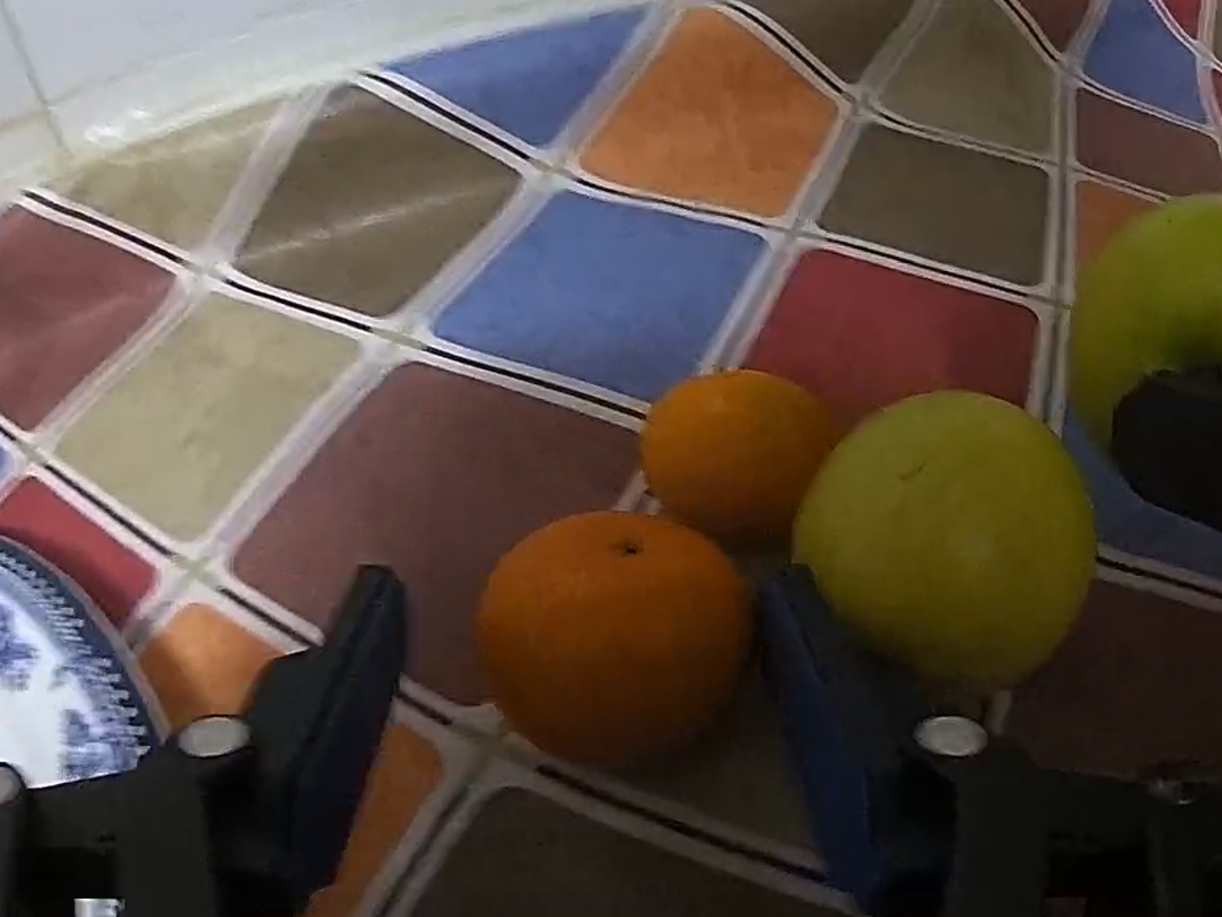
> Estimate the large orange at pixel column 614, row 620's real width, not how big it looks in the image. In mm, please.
about 38 millimeters
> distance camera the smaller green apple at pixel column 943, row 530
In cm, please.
about 9.6 centimeters
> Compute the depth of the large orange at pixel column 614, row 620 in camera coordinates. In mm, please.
about 103 millimeters
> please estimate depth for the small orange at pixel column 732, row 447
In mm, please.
about 136 millimeters
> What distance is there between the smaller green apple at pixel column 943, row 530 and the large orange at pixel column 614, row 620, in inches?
about 1.8 inches
